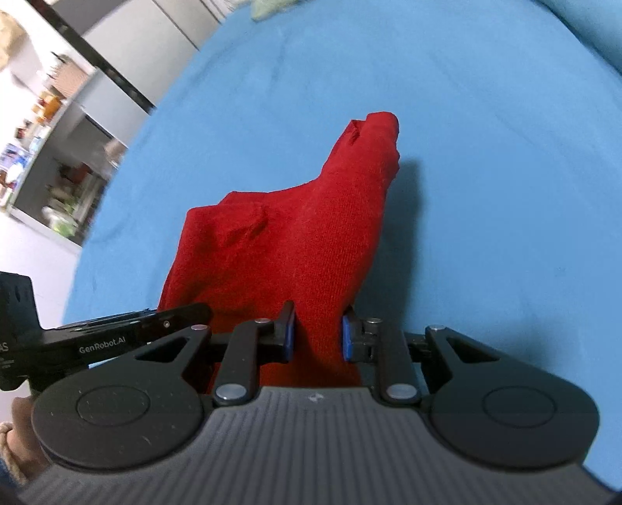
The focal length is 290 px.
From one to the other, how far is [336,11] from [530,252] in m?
0.781

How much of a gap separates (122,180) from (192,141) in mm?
289

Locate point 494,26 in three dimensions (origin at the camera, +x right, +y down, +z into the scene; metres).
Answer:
(0.320, -0.393, 0.331)

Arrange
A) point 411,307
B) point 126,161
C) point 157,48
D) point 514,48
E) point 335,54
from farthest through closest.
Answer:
point 157,48 → point 126,161 → point 335,54 → point 514,48 → point 411,307

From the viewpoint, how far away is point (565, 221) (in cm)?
19.1

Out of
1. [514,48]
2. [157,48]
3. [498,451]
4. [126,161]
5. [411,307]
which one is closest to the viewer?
[498,451]

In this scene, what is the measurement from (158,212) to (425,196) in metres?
0.464

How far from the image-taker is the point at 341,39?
1.635 ft

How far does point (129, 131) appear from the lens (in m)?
0.950

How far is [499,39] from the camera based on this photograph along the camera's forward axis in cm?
31.4

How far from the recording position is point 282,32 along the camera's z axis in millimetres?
663

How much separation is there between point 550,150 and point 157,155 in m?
0.763

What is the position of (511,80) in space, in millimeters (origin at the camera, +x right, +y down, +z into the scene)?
(260, -221, 275)

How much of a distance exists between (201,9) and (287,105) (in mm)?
1519

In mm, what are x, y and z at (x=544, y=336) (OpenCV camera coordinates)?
(181, 73, 168)

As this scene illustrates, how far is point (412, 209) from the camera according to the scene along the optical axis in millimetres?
269

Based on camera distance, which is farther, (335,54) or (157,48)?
(157,48)

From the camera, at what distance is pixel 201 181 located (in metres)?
0.460

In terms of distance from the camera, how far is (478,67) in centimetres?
31.0

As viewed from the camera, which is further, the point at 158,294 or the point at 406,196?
the point at 158,294

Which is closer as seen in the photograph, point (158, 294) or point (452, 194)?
point (452, 194)

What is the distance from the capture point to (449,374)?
6.4cm

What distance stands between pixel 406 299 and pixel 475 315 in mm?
62
